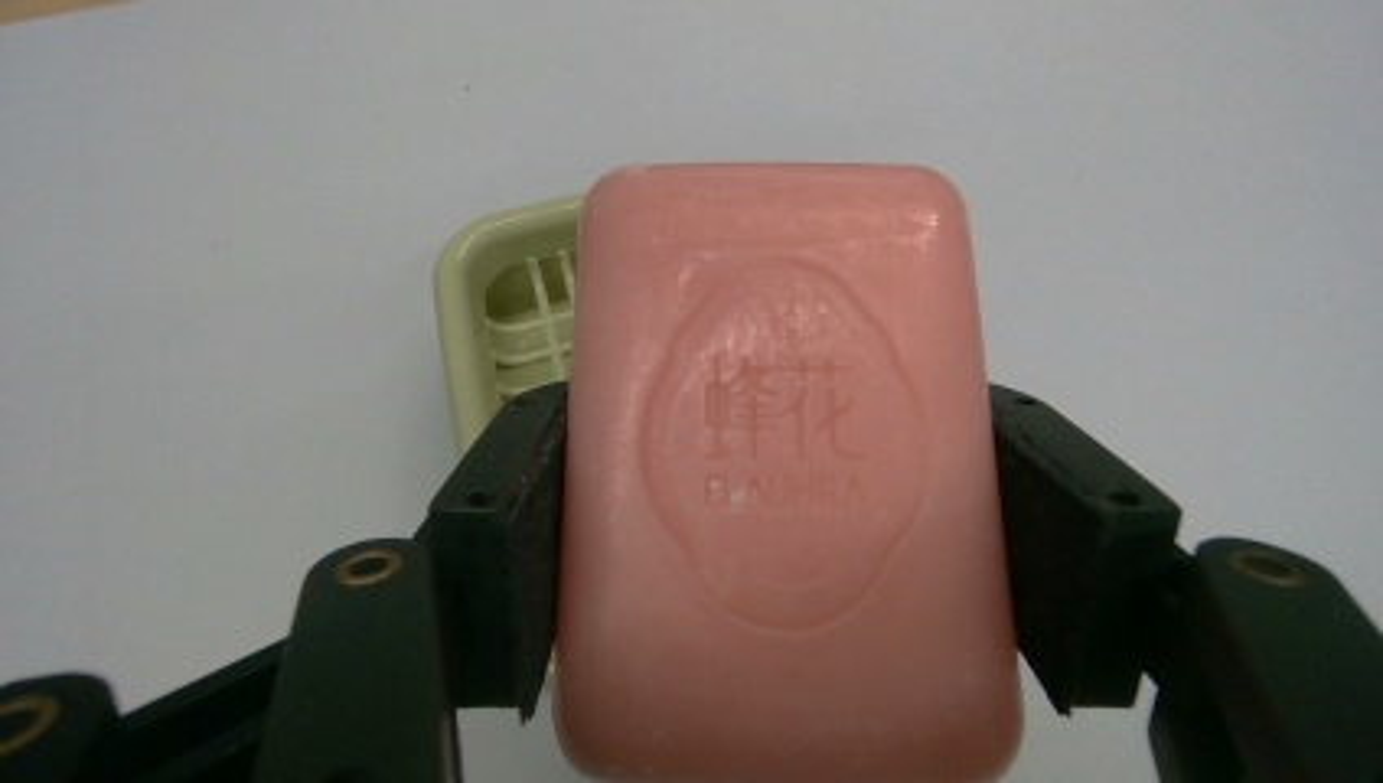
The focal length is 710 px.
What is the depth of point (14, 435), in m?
0.193
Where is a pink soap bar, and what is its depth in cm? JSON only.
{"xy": [784, 624], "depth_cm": 7.5}
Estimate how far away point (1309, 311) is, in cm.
20.7
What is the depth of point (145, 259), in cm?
21.9
